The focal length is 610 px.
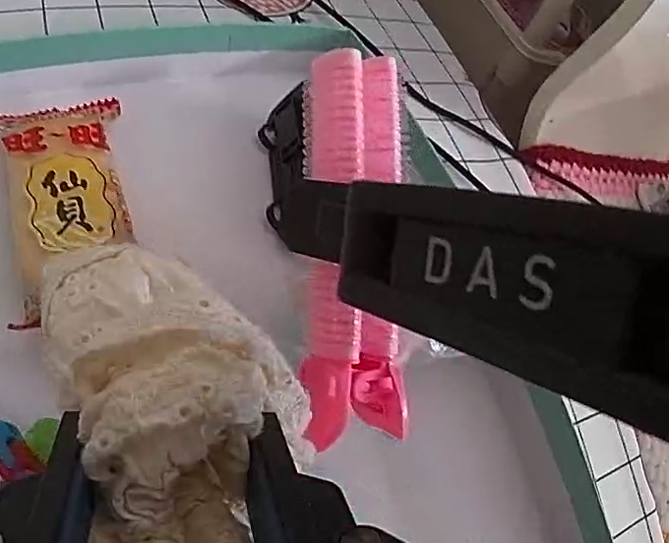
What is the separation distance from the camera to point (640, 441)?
283mm

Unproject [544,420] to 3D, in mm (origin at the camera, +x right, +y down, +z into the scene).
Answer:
(88, 58, 231)

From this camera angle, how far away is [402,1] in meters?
0.394

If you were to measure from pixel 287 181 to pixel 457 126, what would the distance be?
13.7cm

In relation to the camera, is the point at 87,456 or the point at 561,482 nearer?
the point at 87,456

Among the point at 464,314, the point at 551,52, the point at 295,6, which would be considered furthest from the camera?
the point at 551,52

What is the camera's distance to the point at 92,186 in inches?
7.51

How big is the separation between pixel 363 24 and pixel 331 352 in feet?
0.870

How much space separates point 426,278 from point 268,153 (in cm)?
20.6

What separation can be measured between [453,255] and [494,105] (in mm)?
419

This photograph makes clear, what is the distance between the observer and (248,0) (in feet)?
1.079

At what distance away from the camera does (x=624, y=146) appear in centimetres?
38.8

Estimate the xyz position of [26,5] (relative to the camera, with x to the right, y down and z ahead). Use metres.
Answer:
(-0.153, -0.143, 0.265)

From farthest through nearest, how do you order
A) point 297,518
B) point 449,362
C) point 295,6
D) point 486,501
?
1. point 295,6
2. point 449,362
3. point 486,501
4. point 297,518

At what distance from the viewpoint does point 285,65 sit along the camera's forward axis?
0.294m

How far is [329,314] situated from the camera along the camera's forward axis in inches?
6.31

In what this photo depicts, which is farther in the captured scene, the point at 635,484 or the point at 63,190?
the point at 635,484

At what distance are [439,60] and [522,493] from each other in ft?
0.848

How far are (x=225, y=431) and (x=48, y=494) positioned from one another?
0.035m

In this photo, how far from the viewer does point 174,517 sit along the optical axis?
102mm

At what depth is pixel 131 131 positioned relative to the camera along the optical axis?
0.242m

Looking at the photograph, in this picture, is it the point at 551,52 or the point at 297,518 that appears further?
the point at 551,52

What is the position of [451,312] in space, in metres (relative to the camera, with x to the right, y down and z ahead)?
(0.013, 0.004, 0.067)
